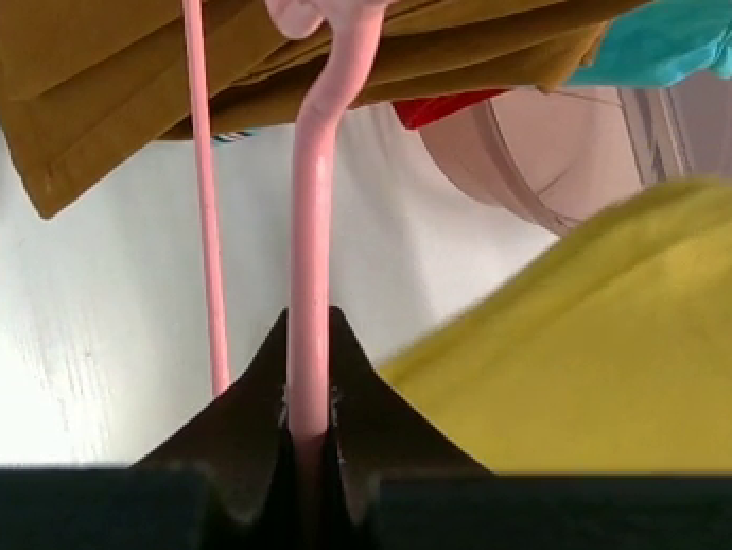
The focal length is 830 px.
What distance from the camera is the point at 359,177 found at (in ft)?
1.750

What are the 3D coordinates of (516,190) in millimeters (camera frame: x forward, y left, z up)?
(522, -94, 54)

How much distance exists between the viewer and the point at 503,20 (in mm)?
223

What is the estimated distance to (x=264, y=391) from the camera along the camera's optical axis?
0.339ft

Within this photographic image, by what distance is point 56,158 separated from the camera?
31.7 cm

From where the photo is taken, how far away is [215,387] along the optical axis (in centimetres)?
42.7

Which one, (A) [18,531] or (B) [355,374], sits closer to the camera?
(A) [18,531]

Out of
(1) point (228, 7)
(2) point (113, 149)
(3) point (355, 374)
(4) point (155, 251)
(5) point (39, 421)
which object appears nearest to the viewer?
(3) point (355, 374)

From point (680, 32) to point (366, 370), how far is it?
0.231m

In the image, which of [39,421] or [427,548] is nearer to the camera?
[427,548]

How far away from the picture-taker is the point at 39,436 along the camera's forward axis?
36.9 cm

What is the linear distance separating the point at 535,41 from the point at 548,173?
0.454 m

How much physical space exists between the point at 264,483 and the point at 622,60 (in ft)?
0.897

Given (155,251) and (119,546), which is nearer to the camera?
(119,546)

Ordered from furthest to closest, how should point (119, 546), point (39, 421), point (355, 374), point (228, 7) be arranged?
point (39, 421) > point (228, 7) > point (355, 374) > point (119, 546)

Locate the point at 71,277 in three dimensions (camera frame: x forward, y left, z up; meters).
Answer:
(0.387, 0.140, -0.001)

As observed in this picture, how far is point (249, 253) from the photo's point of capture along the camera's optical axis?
1.523 ft

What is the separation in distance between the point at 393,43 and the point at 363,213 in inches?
11.56

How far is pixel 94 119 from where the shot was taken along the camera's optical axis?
30.1 centimetres

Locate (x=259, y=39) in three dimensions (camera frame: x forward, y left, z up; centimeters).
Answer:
(24.8, 3.3, 7.2)

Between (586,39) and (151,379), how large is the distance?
0.276 metres

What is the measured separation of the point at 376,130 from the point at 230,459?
1.578ft

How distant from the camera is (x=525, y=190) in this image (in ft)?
1.706
